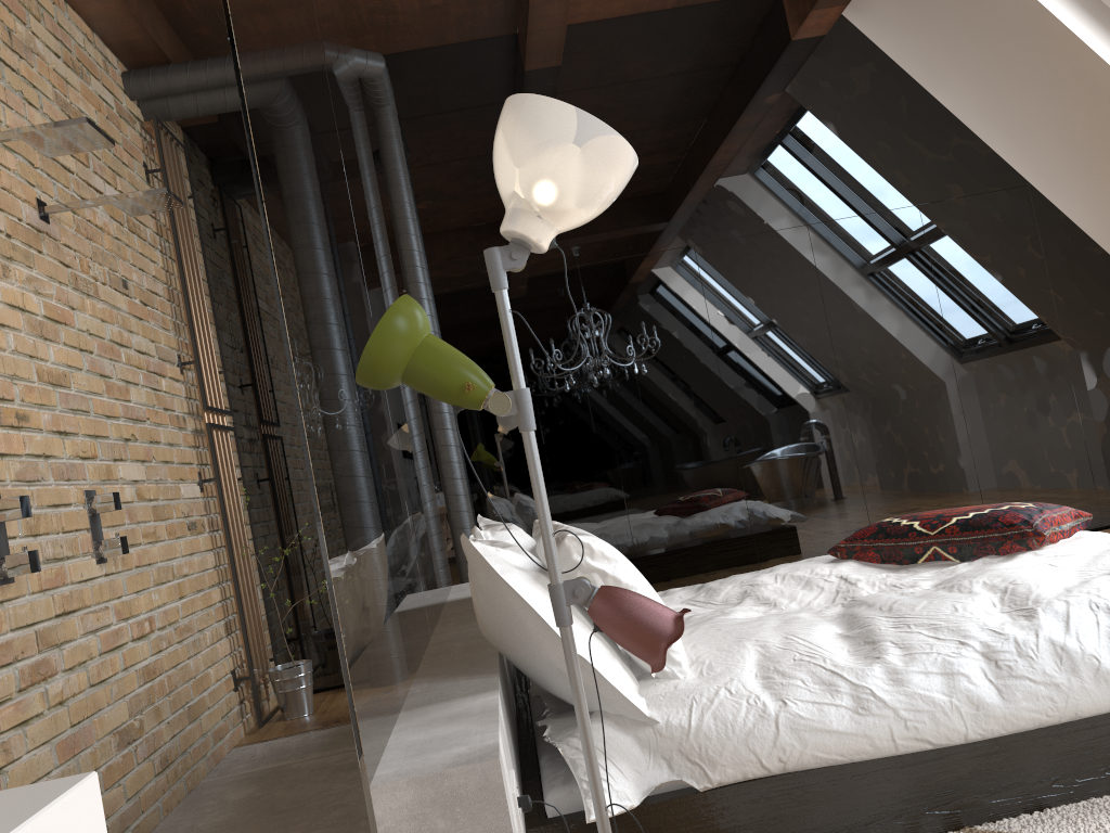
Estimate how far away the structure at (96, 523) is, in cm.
319.5
